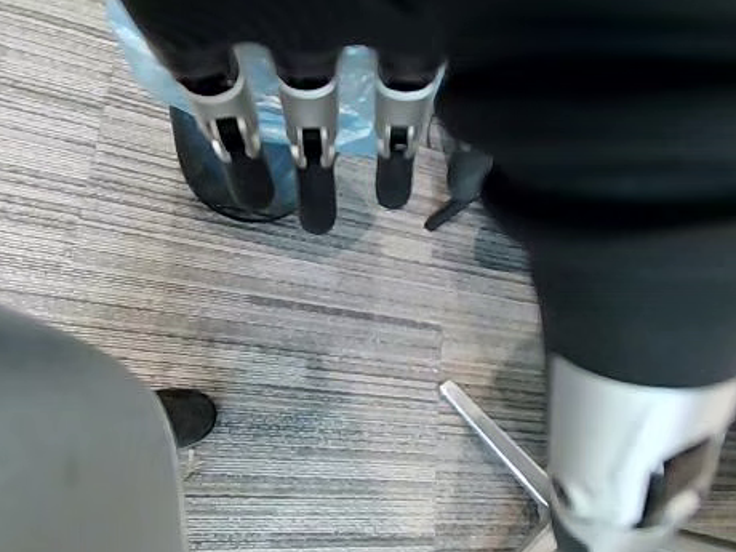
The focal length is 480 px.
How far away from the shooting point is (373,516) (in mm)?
572

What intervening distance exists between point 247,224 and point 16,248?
0.239 m

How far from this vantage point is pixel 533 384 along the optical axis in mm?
696

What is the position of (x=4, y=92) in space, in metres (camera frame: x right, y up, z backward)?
(-0.398, 0.200, -0.542)

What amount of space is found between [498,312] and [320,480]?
344mm

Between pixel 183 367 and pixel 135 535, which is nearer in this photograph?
pixel 135 535

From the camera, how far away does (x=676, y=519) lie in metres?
0.061

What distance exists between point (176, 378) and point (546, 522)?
0.485m

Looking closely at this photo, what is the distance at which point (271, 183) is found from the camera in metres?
0.172

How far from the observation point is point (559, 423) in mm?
61

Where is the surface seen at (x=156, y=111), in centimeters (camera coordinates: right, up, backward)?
(-25.6, 19.8, -59.7)

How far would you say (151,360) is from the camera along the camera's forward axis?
20.70 inches

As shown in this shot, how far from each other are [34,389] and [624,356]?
0.116 m

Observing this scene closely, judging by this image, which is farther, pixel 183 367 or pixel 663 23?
pixel 183 367

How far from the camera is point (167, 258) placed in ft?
1.830

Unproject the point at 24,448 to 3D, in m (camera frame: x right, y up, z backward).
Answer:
(-0.070, -0.035, -0.097)

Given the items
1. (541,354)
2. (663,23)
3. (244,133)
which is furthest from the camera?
(541,354)

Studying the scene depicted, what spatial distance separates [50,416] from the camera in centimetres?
10.5

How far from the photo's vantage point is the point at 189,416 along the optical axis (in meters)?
0.490

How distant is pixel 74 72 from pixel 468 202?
503 millimetres

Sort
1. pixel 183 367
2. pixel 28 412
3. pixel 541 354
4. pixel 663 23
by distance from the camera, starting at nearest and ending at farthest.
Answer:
pixel 663 23 → pixel 28 412 → pixel 183 367 → pixel 541 354

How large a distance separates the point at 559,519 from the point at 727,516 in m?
0.921

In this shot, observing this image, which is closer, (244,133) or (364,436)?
(244,133)
